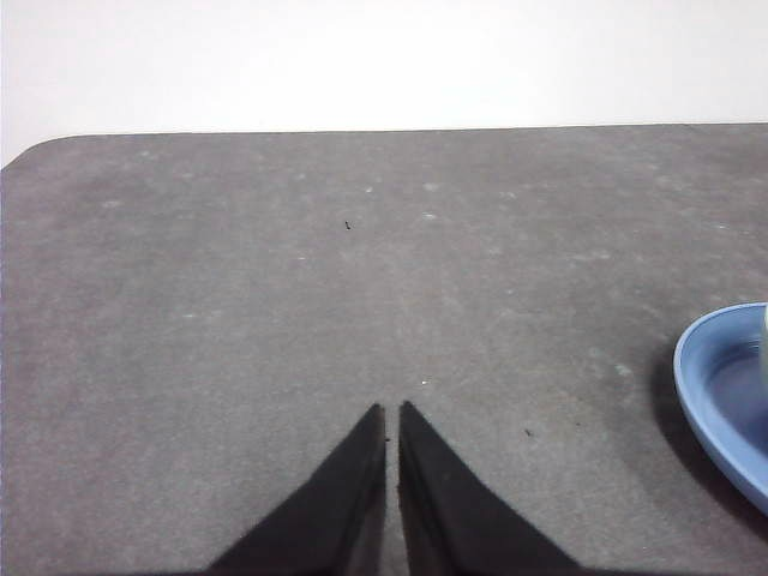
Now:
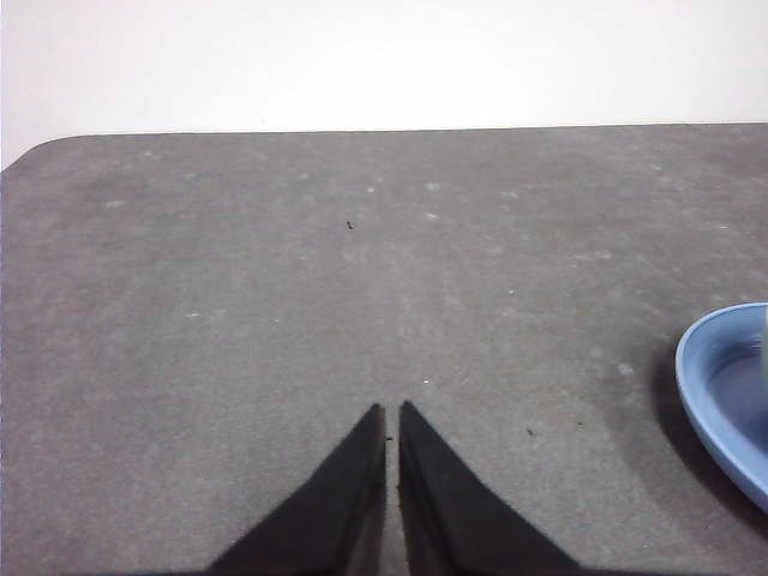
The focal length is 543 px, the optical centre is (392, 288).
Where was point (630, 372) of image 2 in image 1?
[628, 373]
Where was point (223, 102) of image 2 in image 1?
[221, 102]
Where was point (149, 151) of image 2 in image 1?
[147, 151]
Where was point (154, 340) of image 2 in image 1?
[151, 341]
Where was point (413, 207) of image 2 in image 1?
[411, 207]
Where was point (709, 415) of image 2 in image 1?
[708, 416]
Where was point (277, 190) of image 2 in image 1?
[275, 190]
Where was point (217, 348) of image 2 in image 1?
[215, 349]
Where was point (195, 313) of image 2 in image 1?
[192, 314]
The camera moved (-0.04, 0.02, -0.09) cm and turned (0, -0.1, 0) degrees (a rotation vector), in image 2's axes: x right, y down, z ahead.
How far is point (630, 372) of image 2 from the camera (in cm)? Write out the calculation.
In image 1: (628, 373)
Lens distortion: small
Corrected for the turn = (628, 373) rotated by (0, 0.1, 0) degrees = (629, 373)
Shift in x = 629 - 630 = -1 px, too small to triangulate
Estimated depth ~ 32.3 cm
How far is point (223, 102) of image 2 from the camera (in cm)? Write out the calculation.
In image 1: (221, 102)
Lens distortion: small
Corrected for the turn = (221, 102) rotated by (0, 0.1, 0) degrees = (222, 102)
Shift in x = 222 - 223 = -1 px, too small to triangulate
Estimated depth ~ 67.0 cm
